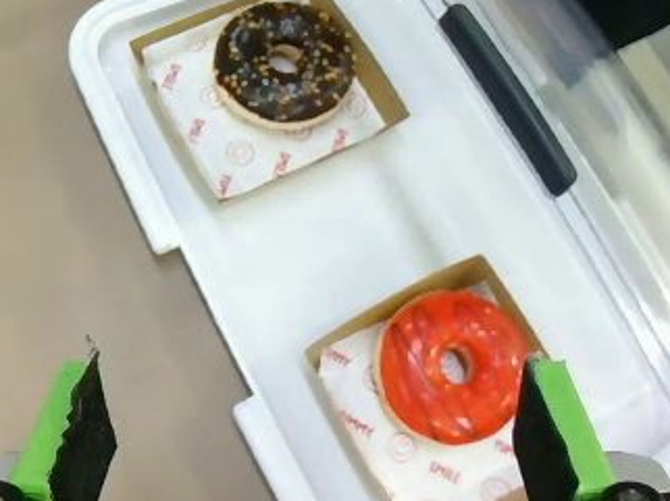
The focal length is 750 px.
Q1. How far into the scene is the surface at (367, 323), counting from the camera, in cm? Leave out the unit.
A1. 44.9

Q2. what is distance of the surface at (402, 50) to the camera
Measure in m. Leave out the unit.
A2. 0.532

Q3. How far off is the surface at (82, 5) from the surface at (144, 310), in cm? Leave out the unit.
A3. 22.8

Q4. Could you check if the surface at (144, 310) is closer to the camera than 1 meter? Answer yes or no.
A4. yes

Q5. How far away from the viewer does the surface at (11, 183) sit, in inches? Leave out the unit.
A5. 17.6

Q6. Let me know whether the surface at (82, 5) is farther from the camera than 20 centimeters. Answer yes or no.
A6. yes

